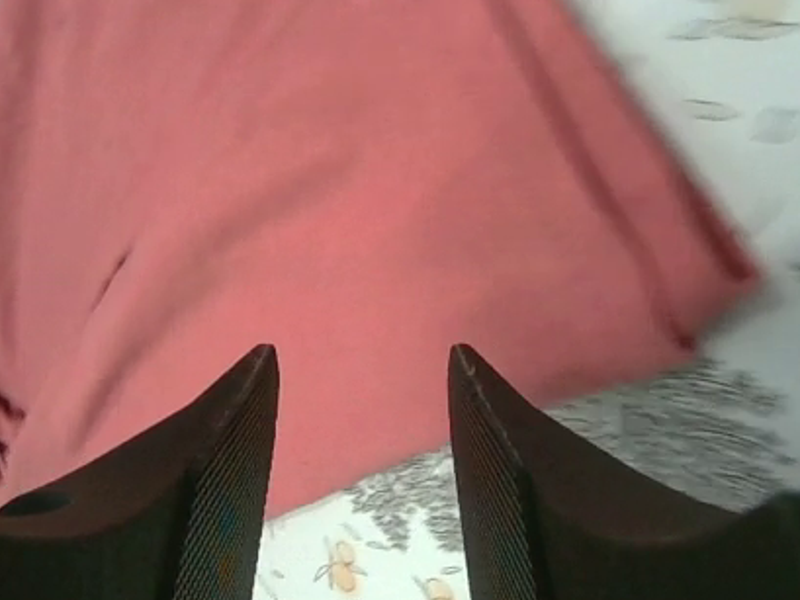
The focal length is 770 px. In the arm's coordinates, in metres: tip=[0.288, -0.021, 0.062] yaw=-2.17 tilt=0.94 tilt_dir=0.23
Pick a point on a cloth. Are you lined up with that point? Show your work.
Cloth: pixel (292, 108)
Going straight down, the gripper lands at: (514, 300)
Gap right in the picture ≈ -0.077 m
Gap up in the picture ≈ 0.040 m
Picture right, in the arm's axes = (cos(yaw), sin(yaw)) = (cos(-2.17), sin(-2.17)) = (-0.564, -0.826)
Picture up, in the arm's axes = (-sin(yaw), cos(yaw)) = (0.826, -0.564)
Move = gap right · picture right + gap up · picture up = -0.077 · (-0.564, -0.826) + 0.040 · (0.826, -0.564) = (0.076, 0.041) m
Goal = tip + move = (0.288, -0.021) + (0.076, 0.041) = (0.364, 0.020) m
Distance to move = √(0.076² + 0.041²) = 0.086 m
Lined up (within 0.02 m)? 0.086 ≥ 0.02, so no
